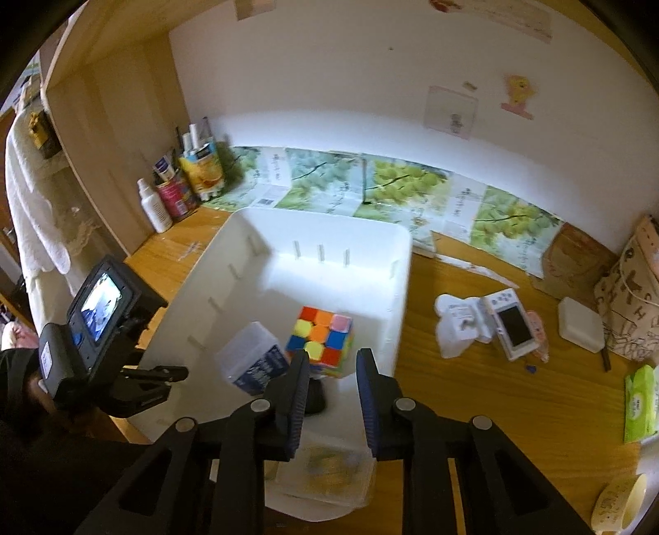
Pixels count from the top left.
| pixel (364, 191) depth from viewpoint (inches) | 18.2 |
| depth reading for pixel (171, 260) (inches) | 16.8 |
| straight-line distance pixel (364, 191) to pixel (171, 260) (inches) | 15.9 |
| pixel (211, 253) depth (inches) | 12.1 |
